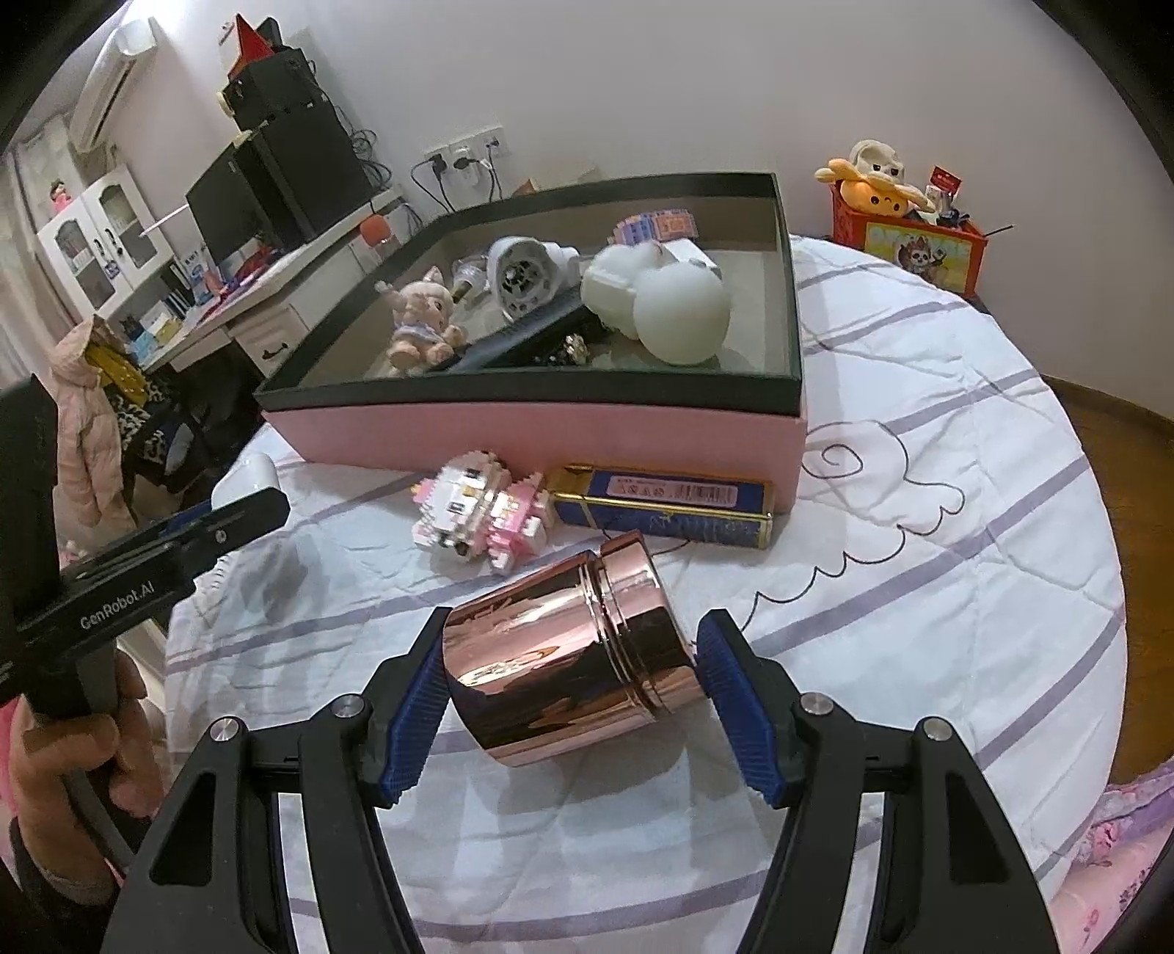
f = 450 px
<question>width of the blue-and-gold box at (662, 505), in millimetres?</question>
<answer>22 millimeters.</answer>
<question>Is the blue-and-gold box at (662, 505) nearer the camera than the shiny copper tin at (569, 657), or is it the reverse?
A: the blue-and-gold box
B: the shiny copper tin</question>
<answer>B</answer>
